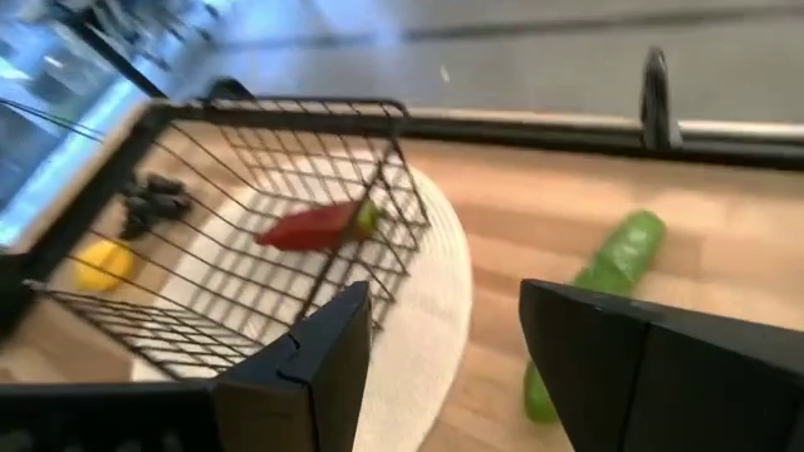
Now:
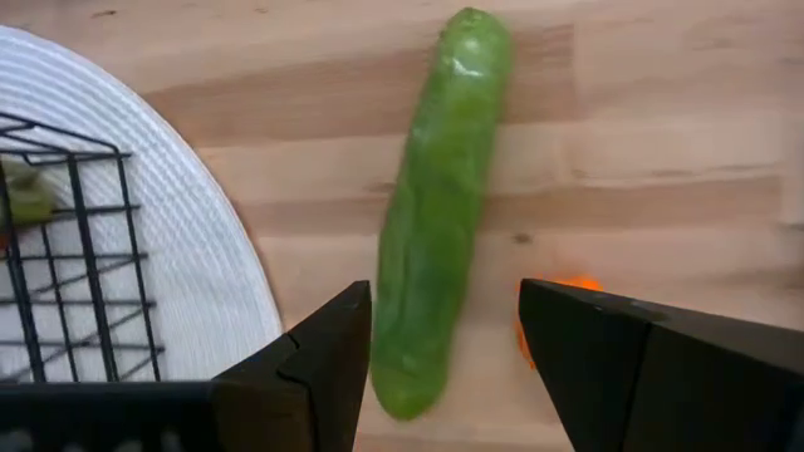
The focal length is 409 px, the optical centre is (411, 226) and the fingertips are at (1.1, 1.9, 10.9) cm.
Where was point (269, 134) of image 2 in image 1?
[510, 240]
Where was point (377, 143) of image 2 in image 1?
[569, 259]
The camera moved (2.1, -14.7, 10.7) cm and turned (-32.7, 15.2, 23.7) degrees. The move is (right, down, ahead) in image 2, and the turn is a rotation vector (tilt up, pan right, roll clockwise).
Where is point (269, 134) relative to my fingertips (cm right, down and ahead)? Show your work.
In image 1: (510, 240)
Lens distortion: small
With the camera's turn undone = (510, 240) rotated by (32.7, -15.2, -23.7) degrees = (350, -34)
Shift in y = -34 - 134 = -168 px
Pixels from centre = -34 - 226 = -260 px
Depth = (focal length * move down - pixels from centre * move ahead) / shift = (409 * (-14.7) - (-260) * 10.7) / (-168) = (-6012.3 - (-2782)) / (-168) = -3230.3 / (-168) = 19.2 cm
Right of the camera = (x - centre x) * depth / focal length = (269 - 411) * 19.2 / 409 = -6.7 cm
Down from the camera = (y - centre y) * depth / focal length = (134 - 226) * 19.2 / 409 = -4.3 cm
Offset = (right, down, depth) - fingertips = (-6.7, -4.3, 19.2) - (1.1, 1.9, 10.9) = (-7.8, -6.2, 8.3) cm
Is that point where the fingertips would close? no
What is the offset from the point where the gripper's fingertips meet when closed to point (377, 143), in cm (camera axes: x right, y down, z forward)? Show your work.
In image 1: (569, 259)
Lens distortion: small
With the camera's turn undone = (569, 259) rotated by (32.7, -15.2, -23.7) degrees = (417, -34)
Shift in y = -34 - 143 = -177 px
Pixels from centre = -34 - 226 = -260 px
Depth = (focal length * move down - pixels from centre * move ahead) / shift = (409 * (-14.7) - (-260) * 10.7) / (-177) = (-6012.3 - (-2782)) / (-177) = -3230.3 / (-177) = 18.3 cm
Right of the camera = (x - centre x) * depth / focal length = (377 - 411) * 18.3 / 409 = -1.5 cm
Down from the camera = (y - centre y) * depth / focal length = (143 - 226) * 18.3 / 409 = -3.7 cm
Offset = (right, down, depth) - fingertips = (-1.5, -3.7, 18.3) - (1.1, 1.9, 10.9) = (-2.6, -5.6, 7.4) cm
Is that point where the fingertips would close? no
